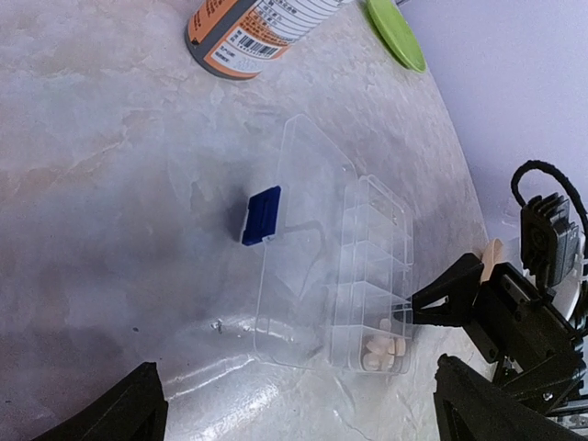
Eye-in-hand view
sensor-to-spot at <354, 213> distance:
22 cm.
the spot at <531, 60> distance from lens:
45 cm.
the spot at <387, 209> depth estimate:
26 cm.
measured depth of the spot at <168, 101>:
14 cm.
